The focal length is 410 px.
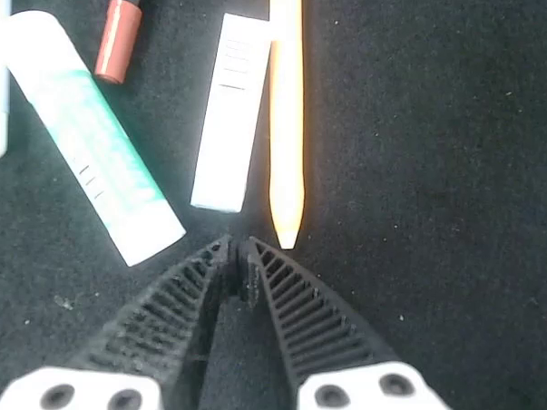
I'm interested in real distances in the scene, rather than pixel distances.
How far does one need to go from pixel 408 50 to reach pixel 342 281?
0.087 m

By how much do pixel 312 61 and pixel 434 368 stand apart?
116 millimetres

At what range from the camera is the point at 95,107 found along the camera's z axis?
5.28 inches

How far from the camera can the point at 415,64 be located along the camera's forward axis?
0.490ft

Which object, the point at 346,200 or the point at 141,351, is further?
the point at 346,200

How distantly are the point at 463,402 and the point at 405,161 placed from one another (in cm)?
8.5

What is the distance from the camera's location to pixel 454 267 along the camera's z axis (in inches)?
5.84

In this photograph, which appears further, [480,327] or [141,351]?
[480,327]

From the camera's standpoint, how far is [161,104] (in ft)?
0.473

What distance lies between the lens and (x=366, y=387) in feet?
0.250

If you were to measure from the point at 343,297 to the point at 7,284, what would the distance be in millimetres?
115

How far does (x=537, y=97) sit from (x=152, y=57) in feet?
0.448

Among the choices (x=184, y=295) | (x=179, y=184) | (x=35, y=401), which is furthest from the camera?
(x=179, y=184)

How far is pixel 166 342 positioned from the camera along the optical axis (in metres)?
0.088

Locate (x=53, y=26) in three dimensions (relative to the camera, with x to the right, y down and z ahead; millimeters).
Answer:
(-74, -60, 136)

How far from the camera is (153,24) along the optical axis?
0.144 m

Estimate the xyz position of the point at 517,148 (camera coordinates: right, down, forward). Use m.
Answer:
(0.087, -0.020, 0.149)

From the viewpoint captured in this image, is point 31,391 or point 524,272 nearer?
point 31,391

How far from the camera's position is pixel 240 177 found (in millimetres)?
140

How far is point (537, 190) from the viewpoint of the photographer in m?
0.149

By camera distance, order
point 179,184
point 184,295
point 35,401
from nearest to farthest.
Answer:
point 35,401
point 184,295
point 179,184

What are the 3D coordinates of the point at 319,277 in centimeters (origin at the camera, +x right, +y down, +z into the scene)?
(1.6, 2.5, 14.5)
